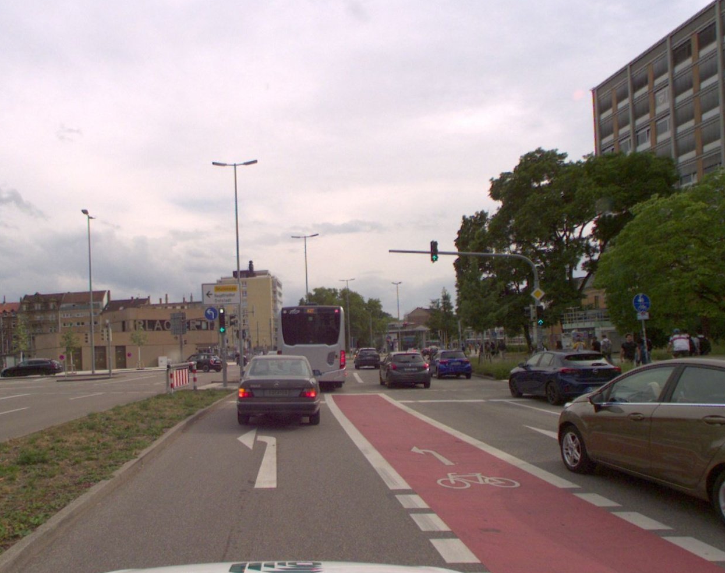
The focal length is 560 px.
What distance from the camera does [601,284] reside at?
2564 centimetres

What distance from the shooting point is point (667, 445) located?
5.64m

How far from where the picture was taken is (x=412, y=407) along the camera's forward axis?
14.8 meters

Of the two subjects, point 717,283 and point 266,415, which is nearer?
point 266,415

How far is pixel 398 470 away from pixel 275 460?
1.71 meters

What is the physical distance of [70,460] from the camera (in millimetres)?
6677

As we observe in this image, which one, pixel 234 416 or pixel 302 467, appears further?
pixel 234 416

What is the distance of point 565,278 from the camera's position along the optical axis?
5448cm

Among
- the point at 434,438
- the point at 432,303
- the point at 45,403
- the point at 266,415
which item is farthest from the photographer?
the point at 432,303

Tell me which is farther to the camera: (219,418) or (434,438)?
(219,418)

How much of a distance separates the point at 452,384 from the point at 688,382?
19353 millimetres

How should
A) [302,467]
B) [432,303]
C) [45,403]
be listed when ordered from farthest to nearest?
[432,303] > [45,403] > [302,467]

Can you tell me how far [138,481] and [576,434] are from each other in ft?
17.4

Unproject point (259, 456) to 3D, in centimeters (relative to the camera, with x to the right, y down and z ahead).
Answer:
(-151, 241, 779)

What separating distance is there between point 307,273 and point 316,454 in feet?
151

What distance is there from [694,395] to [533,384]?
1135 cm

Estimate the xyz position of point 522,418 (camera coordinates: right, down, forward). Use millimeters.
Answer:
(3291, 2824, 12637)

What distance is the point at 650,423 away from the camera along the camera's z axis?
232 inches

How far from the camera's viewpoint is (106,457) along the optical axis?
693cm

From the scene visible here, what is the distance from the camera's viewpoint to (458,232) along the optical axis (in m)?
66.7

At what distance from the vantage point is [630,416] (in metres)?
6.16

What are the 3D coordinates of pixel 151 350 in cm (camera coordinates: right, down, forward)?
(-2712, 787, 6821)

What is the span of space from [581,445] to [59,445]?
7019 millimetres
